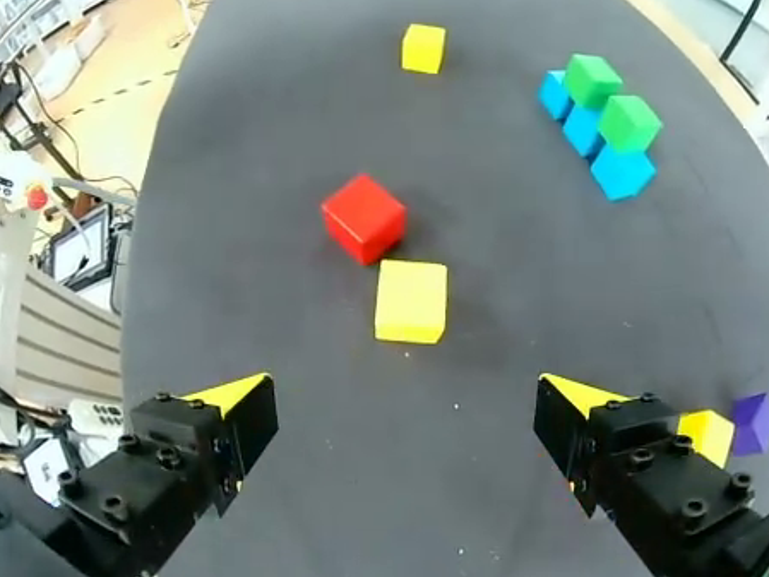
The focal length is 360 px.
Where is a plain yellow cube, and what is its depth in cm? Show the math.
Location: (410, 315)
Edge pixels: (377, 302), (446, 302)
Size in the image = 446 − 377 = 69 px
Actual size ≈ 2.9 cm
Depth = focal length × actual size ÷ size in the image = 360 × 2.9 ÷ 69 = 15.1 cm
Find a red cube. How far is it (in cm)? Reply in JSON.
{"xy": [363, 214], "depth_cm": 17.3}
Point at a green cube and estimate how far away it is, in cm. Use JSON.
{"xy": [591, 81], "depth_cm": 20.5}
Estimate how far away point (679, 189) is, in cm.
24.1
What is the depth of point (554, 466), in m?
0.150
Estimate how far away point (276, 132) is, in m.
0.234
